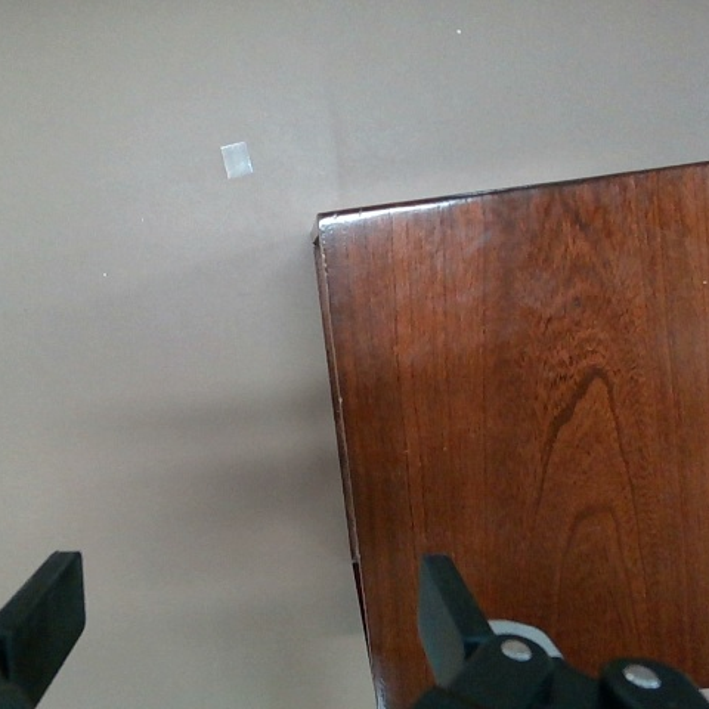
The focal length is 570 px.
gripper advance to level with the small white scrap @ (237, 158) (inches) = 15
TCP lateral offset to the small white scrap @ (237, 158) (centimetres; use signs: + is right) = -3
